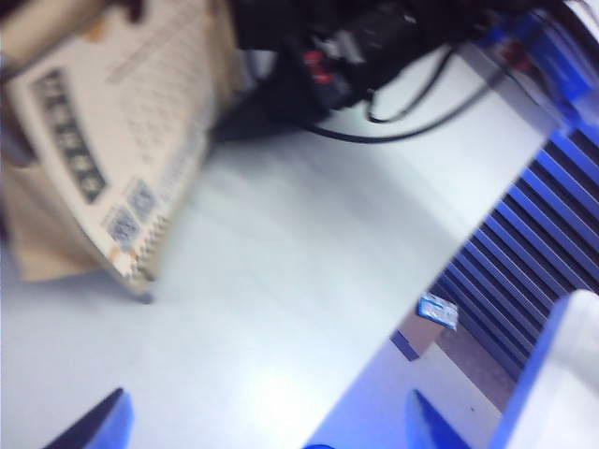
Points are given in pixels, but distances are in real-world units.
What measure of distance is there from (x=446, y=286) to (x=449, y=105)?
83.7 centimetres

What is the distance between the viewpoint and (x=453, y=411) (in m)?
1.085

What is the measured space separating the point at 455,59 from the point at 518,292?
0.722 m

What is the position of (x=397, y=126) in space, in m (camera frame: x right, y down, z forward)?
(0.089, -0.098, 0.420)

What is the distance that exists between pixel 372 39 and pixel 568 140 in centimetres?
70.2

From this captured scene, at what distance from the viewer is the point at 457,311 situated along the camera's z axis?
113.1cm

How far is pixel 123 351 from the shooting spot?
246 mm

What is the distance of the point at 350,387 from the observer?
0.287m

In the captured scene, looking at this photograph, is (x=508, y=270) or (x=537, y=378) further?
(x=508, y=270)

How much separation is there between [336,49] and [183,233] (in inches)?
6.10

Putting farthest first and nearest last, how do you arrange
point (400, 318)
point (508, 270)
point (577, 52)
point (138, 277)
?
point (508, 270), point (577, 52), point (400, 318), point (138, 277)

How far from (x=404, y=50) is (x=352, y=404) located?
91.1cm

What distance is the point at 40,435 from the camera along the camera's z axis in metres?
0.215

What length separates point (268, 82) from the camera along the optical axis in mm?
279

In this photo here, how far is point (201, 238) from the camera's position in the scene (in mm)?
295

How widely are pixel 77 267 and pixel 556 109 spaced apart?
0.549m

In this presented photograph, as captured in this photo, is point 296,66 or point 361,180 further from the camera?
point 361,180

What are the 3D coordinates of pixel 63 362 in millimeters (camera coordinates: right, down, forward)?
(-134, 75, 233)

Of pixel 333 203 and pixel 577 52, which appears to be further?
pixel 577 52

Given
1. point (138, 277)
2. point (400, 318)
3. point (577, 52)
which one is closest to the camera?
point (138, 277)

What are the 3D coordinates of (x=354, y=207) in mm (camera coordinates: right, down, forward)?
(39, -15, 355)

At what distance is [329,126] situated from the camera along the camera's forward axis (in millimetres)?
386

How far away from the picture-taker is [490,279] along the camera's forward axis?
108.2cm
